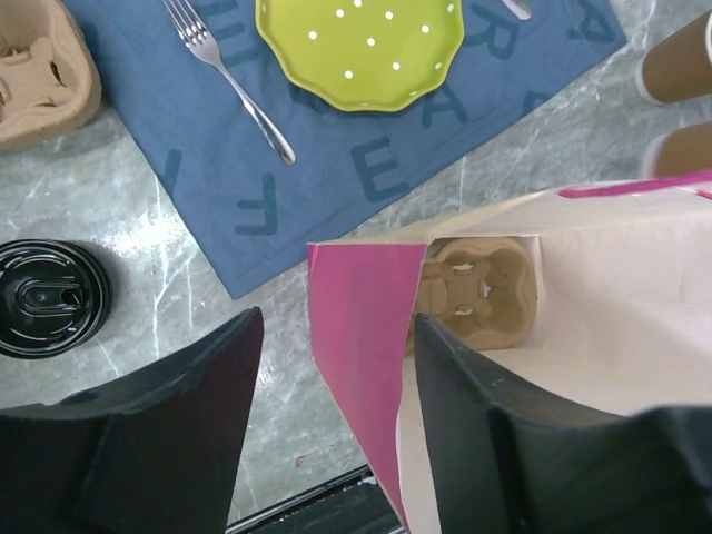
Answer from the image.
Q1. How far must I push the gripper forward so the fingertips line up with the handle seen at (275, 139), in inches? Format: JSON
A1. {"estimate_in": 10.2}

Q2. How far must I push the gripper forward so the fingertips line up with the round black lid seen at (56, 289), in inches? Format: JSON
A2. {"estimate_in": 4.5}

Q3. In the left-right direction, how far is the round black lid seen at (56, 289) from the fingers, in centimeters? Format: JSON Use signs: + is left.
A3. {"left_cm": 22.6}

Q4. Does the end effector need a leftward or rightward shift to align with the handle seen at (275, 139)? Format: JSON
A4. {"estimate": "left"}

